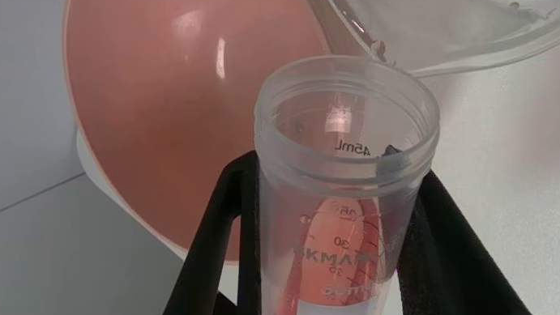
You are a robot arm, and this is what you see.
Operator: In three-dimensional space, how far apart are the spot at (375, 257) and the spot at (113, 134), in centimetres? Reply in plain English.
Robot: From the spot at (375, 257) to the spot at (113, 134) it is 20.0 centimetres.
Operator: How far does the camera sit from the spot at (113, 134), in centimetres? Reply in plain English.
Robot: The spot at (113, 134) appears at a camera distance of 27.2 centimetres.
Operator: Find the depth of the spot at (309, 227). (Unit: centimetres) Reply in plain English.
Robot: Looking through the camera, the spot at (309, 227) is about 10.2 centimetres away.
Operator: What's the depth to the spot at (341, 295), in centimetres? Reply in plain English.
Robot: The spot at (341, 295) lies at roughly 11.1 centimetres from the camera.
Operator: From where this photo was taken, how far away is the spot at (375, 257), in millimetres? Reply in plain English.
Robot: Seen from the camera, the spot at (375, 257) lies at a depth of 106 millimetres.
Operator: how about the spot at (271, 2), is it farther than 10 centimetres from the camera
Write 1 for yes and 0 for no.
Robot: 1
